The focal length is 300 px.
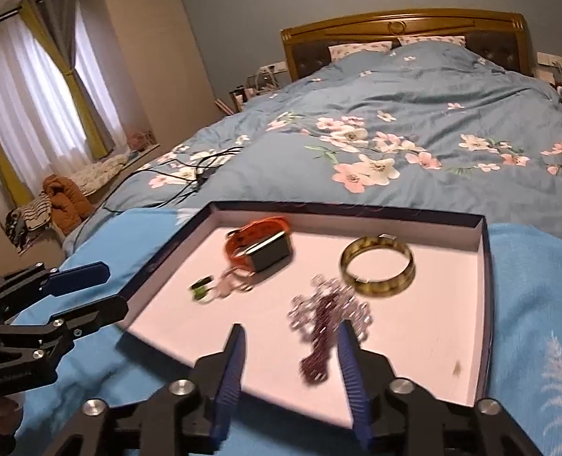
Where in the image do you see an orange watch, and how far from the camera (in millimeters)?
(258, 247), 263 millimeters

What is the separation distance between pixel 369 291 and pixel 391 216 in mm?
77

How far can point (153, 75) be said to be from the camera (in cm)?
219.8

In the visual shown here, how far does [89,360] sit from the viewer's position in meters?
0.232

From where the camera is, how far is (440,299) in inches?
7.58

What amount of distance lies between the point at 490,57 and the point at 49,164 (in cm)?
331.2

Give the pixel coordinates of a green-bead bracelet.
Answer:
(200, 288)

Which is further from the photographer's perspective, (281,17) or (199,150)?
(281,17)

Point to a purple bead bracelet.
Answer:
[319, 339]

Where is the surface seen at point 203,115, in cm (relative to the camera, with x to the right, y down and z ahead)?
(-76.0, -111.9, 274.0)

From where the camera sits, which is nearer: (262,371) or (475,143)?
(262,371)

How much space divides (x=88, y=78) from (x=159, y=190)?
2246mm

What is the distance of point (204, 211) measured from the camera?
13.89 inches

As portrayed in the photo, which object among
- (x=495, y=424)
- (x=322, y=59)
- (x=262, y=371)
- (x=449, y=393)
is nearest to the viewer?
(x=495, y=424)

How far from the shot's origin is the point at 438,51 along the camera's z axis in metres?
1.324

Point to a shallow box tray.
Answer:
(481, 290)

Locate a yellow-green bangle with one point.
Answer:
(379, 266)

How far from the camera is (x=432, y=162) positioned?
1.918ft

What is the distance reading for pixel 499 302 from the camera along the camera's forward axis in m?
0.171

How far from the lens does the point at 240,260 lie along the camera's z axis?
0.263 m

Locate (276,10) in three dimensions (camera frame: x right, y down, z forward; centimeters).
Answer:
(-5.4, -178.8, 199.0)

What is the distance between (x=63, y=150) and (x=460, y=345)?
2.784m
